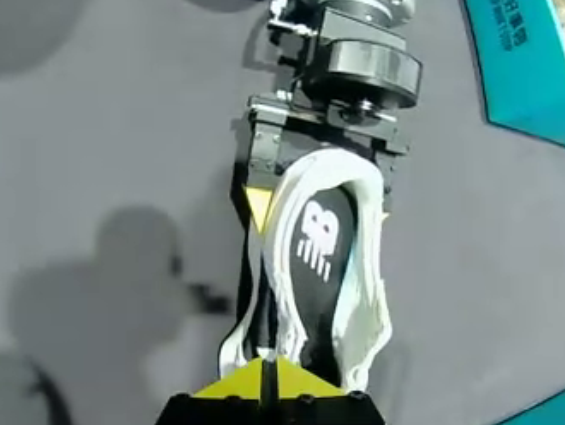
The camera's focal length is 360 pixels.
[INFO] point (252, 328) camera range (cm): 29
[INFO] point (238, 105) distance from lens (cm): 32
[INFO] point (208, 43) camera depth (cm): 32
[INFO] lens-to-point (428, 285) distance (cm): 36
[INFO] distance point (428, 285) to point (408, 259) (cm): 4
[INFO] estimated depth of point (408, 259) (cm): 35
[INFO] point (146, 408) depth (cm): 28
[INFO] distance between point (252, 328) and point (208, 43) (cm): 27
